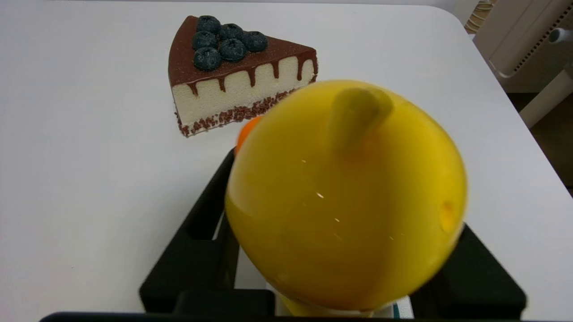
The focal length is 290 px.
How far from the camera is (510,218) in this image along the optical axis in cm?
17.8

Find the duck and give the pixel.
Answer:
(345, 196)

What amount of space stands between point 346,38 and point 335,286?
10.00 inches

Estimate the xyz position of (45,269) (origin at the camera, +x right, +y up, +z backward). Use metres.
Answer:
(-0.126, -0.055, -0.149)

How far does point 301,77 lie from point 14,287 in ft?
0.65

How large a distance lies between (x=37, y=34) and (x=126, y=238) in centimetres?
22.1

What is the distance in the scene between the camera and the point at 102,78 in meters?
0.23

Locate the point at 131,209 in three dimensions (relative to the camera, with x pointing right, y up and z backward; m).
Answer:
(-0.092, -0.027, -0.169)

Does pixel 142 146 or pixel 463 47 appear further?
pixel 463 47

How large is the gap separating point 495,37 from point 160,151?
4.609ft

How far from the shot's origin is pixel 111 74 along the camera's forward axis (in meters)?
0.23

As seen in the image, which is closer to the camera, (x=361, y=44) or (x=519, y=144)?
(x=519, y=144)

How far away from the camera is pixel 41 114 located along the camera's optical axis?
204 mm

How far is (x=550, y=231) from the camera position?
17.5 cm

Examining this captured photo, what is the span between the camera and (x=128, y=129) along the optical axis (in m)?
0.20

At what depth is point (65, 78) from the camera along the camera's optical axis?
0.737 feet

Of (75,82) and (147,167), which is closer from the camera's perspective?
(147,167)

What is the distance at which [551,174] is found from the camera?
0.20 meters
